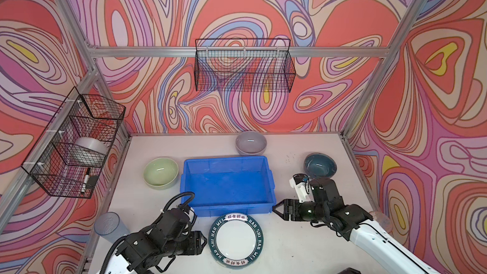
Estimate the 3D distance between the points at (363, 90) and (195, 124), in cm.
84.1
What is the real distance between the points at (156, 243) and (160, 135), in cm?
83.1
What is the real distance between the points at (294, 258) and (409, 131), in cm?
63.0
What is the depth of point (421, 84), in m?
0.798
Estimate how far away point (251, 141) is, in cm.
116.2
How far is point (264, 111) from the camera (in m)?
1.188
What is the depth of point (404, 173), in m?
0.865
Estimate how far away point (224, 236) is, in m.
0.853
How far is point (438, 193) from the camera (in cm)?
72.7
